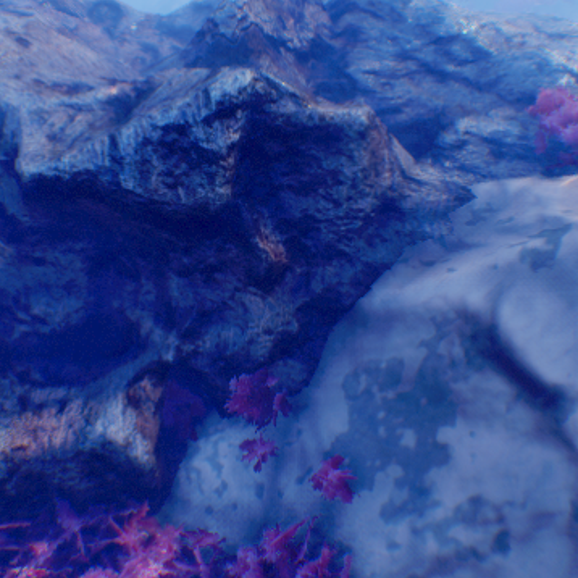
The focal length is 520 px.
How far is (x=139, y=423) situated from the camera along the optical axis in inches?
201

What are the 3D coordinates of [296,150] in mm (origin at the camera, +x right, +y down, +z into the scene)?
(67, -1443, 5186)

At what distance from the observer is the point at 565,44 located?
6961 millimetres

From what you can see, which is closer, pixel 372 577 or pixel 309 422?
pixel 372 577

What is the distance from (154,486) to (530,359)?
12.6 feet

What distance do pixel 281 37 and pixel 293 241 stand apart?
3.22m

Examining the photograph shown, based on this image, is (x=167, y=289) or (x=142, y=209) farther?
(x=167, y=289)

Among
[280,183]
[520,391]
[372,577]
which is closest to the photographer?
[520,391]

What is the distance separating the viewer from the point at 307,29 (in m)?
6.94

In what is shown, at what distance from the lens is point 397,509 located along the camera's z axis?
4.71 m

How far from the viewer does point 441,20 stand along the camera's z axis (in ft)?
23.3

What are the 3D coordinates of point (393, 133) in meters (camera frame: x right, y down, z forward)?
(1.37, -2.09, 6.69)

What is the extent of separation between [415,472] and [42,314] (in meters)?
4.20

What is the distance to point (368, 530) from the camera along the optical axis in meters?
4.83

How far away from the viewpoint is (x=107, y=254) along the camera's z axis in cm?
575

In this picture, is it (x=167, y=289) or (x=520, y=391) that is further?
(x=167, y=289)

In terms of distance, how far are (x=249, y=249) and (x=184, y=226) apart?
0.69 metres

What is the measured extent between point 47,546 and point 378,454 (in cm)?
316

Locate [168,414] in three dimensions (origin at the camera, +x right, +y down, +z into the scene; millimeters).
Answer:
(-1369, 1359, 5992)

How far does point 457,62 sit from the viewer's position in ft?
22.7

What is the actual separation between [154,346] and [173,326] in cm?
31

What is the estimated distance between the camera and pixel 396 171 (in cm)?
562

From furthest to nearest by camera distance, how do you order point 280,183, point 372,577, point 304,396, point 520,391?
1. point 304,396
2. point 280,183
3. point 372,577
4. point 520,391
